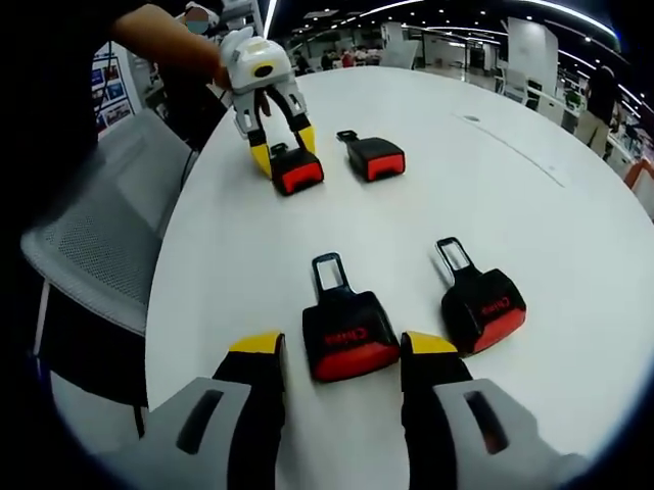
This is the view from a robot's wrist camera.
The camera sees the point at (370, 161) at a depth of 0.212 m.
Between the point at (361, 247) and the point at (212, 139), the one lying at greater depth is the point at (212, 139).
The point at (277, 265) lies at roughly 0.172 m from the camera.
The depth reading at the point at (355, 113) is 0.412 m.
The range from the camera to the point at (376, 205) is 0.202 m.
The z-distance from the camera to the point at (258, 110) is 0.249 m.
